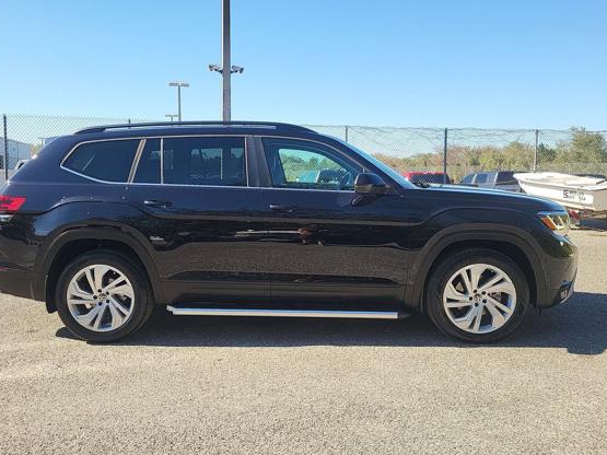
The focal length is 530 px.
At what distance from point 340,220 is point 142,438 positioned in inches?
90.9

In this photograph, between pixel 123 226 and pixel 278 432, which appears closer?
pixel 278 432

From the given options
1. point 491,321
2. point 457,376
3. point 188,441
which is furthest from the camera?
point 491,321

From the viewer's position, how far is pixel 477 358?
429 centimetres

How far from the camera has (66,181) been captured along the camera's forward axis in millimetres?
4543

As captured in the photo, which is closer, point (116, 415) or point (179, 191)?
point (116, 415)

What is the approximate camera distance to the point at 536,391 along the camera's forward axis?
3671mm

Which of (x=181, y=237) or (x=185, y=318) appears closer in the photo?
(x=181, y=237)

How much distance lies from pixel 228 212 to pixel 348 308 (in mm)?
1326

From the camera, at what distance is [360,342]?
181 inches

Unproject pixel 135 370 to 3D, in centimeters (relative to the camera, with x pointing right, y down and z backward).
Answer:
(-126, 107, -395)

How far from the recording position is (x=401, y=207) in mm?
4521

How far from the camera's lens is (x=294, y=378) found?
3.81 meters

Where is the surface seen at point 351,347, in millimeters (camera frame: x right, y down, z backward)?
(403, 1005, -4476)

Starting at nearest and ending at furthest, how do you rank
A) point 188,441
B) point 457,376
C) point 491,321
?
point 188,441
point 457,376
point 491,321

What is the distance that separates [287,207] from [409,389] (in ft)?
5.74

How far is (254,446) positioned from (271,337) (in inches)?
73.7

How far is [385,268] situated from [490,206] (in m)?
1.04

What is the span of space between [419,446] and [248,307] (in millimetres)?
2093

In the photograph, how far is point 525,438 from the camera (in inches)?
120

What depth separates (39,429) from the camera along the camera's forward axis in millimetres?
3027

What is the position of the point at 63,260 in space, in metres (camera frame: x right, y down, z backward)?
(-2.12, 0.30, -4.65)

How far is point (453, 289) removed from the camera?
15.0 feet
